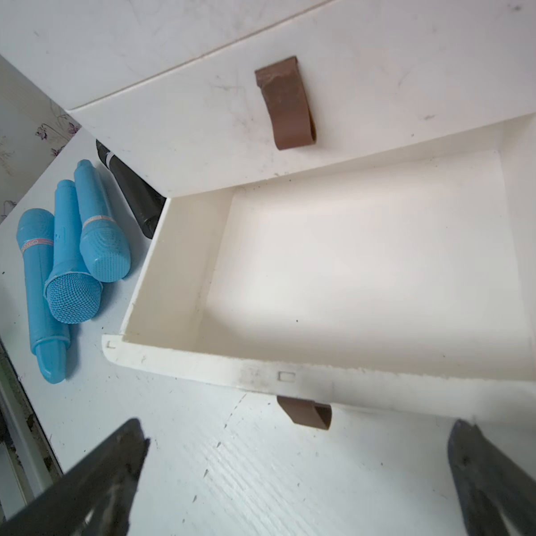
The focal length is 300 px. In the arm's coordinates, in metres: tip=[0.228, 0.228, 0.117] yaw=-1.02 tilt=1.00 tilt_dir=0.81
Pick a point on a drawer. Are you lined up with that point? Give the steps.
Drawer: pixel (415, 71)
Spot straight below the gripper: (359, 438)
Error right in the picture: about 0.060 m
Error up in the picture: about 0.134 m
Picture right, in the arm's axes = (cos(yaw), sin(yaw)) = (cos(-1.02), sin(-1.02)) = (0.523, -0.852)
Picture up, in the arm's axes = (-sin(yaw), cos(yaw)) = (0.852, 0.523)
Move = error right * picture right + error up * picture up = 0.060 * (0.523, -0.852) + 0.134 * (0.852, 0.523) = (0.146, 0.019) m
Target = tip + move = (0.228, 0.228) + (0.146, 0.019) = (0.374, 0.247) m
Length of the move = sqrt(0.146^2 + 0.019^2) = 0.147 m
Lined up (within 0.02 m)? 0.147 >= 0.02, so no
